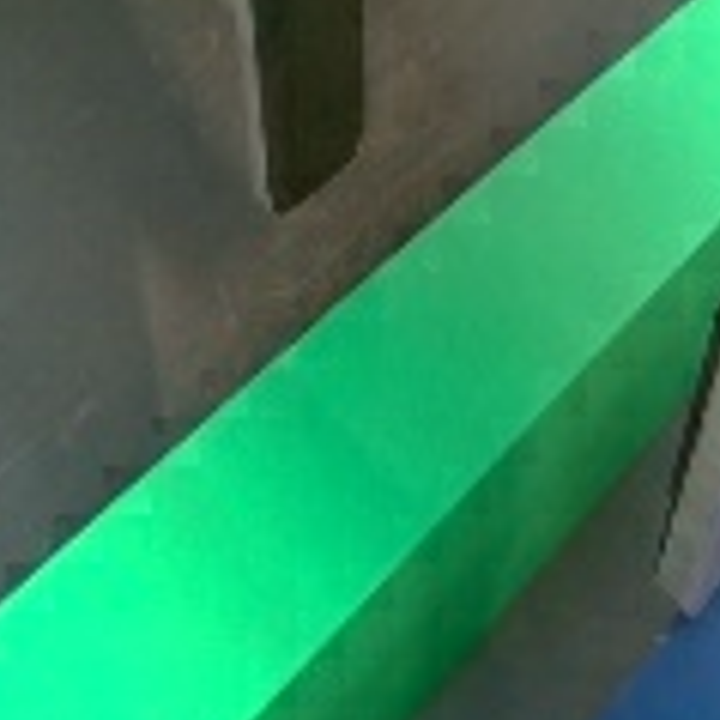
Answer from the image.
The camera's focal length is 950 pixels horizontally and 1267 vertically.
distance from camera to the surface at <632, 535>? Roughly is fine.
Estimated at 18cm.

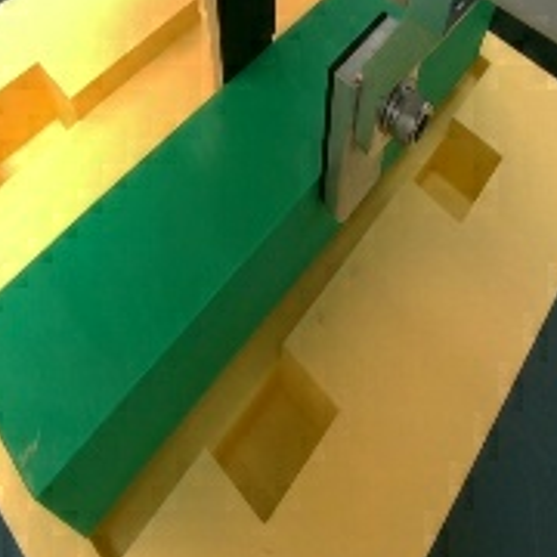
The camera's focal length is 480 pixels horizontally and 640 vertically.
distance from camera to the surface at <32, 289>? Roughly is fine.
Estimated at 11cm.

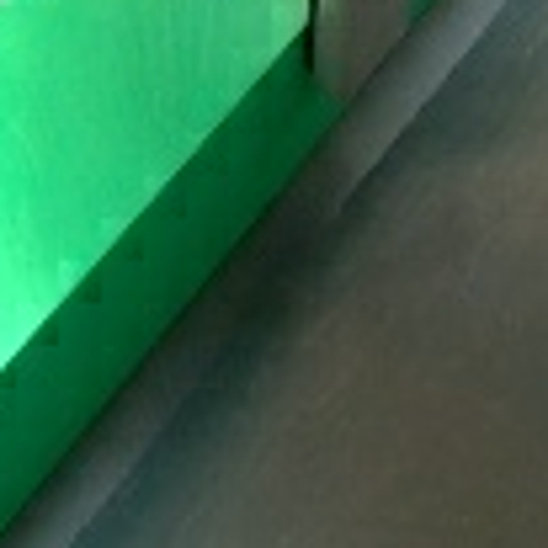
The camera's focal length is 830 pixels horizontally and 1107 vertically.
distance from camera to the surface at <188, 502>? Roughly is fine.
Estimated at 12cm.

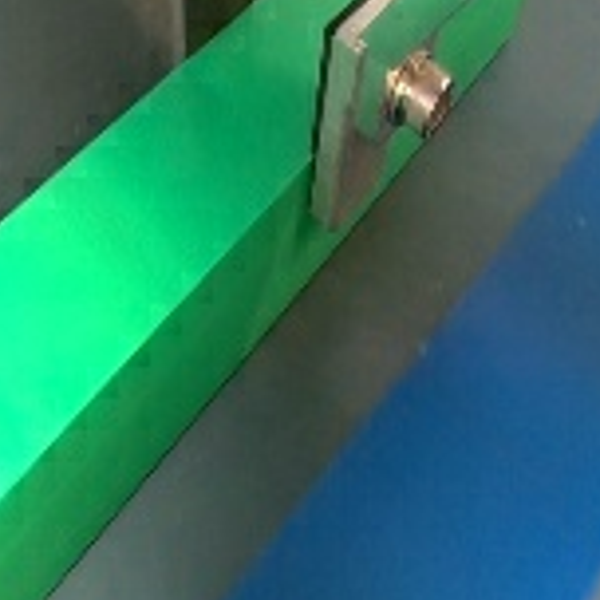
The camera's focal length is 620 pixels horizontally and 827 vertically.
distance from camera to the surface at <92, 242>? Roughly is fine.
Estimated at 13cm.

